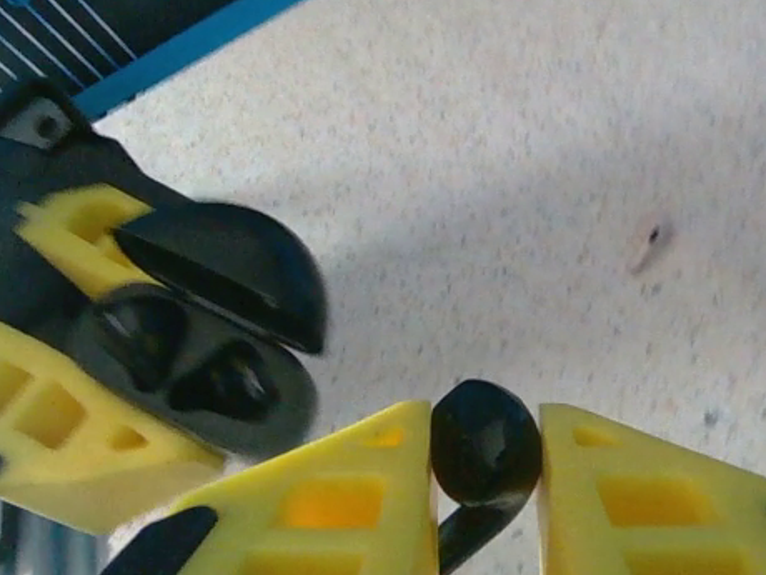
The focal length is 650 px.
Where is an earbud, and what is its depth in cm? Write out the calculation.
Position in the image: (485, 434)
Endpoints: (481, 381), (492, 539)
Apparent size = sqrt((492 - 481)^2 + (539 - 381)^2) = 158 px
Physical size: about 2.2 cm
Distance = focal length * physical size / apparent size = 650 * 2.2 / 158 = 9.1 cm
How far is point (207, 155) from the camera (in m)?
0.48
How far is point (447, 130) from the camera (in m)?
0.42
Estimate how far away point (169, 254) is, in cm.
11.8
